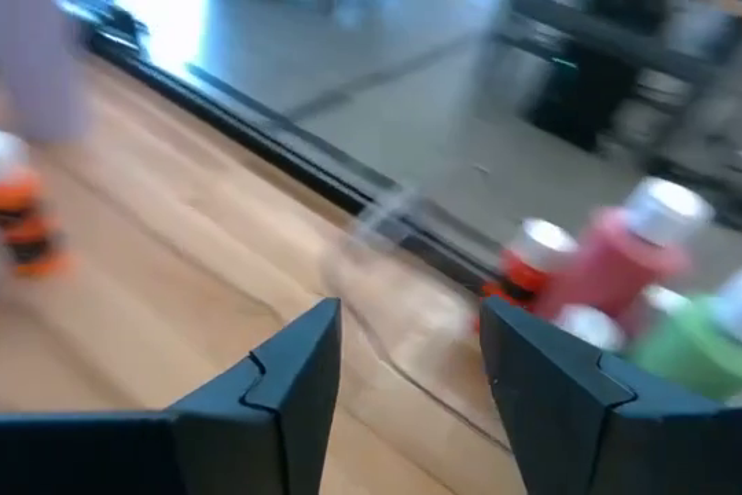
Question: For someone behind the camera facing the same way, is the small orange-banded bottle at (0, 179) on their left-hand side?
Answer: yes

Question: An arrow drawn on the photo from the green bottle at (712, 349) to the small orange-banded bottle at (0, 179) points which way horizontally, left or right?
Answer: left

Question: Which is nearer to bumping into the bottom border of the picture: the green bottle at (712, 349) or the small white cap at (669, 212)?
Answer: the green bottle

